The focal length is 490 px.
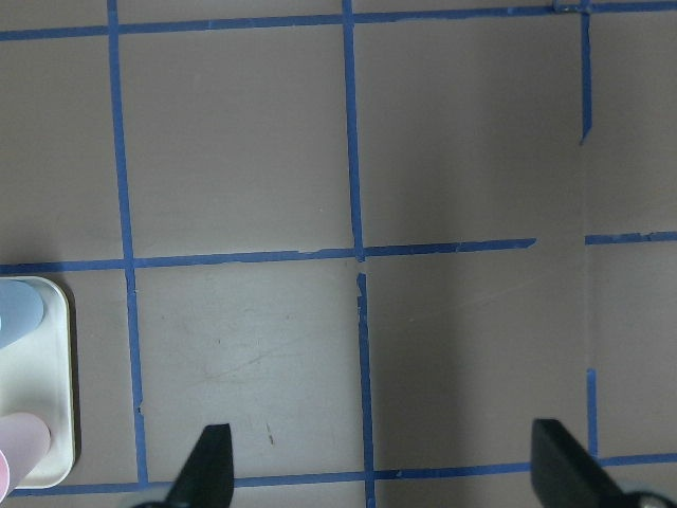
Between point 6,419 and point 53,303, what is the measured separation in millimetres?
121

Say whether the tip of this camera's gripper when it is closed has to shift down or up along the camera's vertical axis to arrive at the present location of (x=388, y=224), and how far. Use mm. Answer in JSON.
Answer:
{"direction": "up", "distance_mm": 90}

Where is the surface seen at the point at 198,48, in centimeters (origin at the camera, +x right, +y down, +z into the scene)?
(-14.6, -21.3, 50.2)

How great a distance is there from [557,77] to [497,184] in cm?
12.6

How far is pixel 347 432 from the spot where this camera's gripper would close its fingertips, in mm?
384

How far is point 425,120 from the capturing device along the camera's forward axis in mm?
508

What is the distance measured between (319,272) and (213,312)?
120 millimetres

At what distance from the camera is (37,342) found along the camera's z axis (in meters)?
0.509

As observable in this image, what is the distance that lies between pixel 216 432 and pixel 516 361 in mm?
443

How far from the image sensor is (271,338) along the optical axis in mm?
516

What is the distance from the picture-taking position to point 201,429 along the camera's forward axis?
0.520 m

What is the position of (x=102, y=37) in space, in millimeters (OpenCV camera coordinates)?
(-245, -223, 500)

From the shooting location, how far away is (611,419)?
1.722ft

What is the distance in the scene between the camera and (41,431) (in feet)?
1.639

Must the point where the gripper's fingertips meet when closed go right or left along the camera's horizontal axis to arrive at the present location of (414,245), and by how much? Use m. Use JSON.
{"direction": "right", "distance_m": 0.064}

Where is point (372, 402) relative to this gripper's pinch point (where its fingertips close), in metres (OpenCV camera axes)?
(0.021, 0.098, 0.360)

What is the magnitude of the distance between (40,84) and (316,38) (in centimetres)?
28.7

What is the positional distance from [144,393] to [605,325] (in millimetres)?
493

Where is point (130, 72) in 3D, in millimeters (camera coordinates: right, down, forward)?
(-216, -188, 502)

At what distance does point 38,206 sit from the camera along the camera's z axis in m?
0.507

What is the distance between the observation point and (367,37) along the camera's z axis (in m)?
0.503

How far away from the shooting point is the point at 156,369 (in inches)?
20.34
